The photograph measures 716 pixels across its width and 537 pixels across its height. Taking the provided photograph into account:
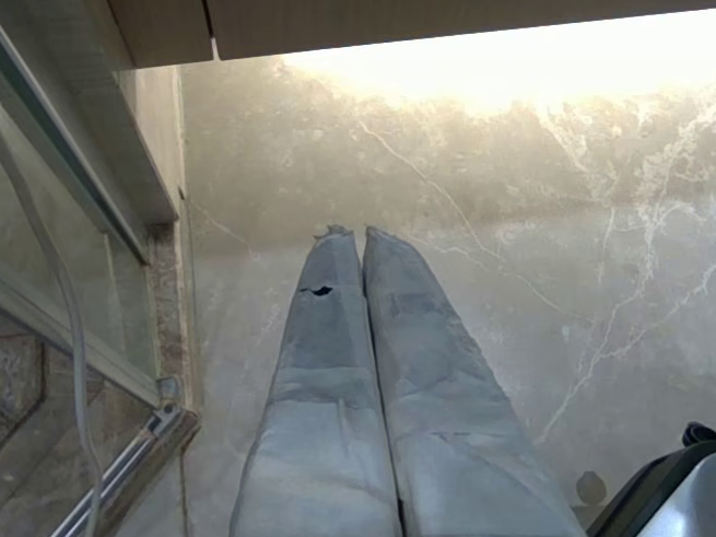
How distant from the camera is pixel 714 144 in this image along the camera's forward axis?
0.751 m

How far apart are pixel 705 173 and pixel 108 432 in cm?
62.7

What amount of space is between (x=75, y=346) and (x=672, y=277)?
22.29 inches

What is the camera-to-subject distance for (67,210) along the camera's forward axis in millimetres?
426

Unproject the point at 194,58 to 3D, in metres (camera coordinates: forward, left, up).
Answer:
(0.503, 0.120, 0.151)

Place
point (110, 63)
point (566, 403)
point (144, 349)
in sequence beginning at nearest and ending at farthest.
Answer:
point (110, 63) < point (144, 349) < point (566, 403)

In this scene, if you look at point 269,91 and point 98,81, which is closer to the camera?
point 98,81

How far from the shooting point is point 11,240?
305mm

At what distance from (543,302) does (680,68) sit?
1.014 ft

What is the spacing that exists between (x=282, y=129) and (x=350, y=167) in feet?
0.268

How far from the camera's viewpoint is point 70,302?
33.7cm

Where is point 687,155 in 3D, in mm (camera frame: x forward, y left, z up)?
(745, -330, 113)

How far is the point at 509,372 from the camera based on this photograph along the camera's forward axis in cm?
66.0

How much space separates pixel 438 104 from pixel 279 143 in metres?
0.172

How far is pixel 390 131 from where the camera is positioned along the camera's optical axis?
2.407ft

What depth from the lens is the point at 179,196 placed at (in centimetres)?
65.9

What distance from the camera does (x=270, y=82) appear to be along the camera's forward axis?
743 mm

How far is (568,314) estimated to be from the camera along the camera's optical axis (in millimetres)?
682

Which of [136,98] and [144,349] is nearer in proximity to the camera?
[136,98]

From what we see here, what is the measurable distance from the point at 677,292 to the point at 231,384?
0.432 metres

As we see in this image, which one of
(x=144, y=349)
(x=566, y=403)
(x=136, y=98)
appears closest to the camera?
(x=136, y=98)

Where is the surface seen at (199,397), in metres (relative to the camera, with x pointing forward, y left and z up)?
(0.615, 0.144, -0.116)

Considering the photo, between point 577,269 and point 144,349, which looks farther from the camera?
point 577,269
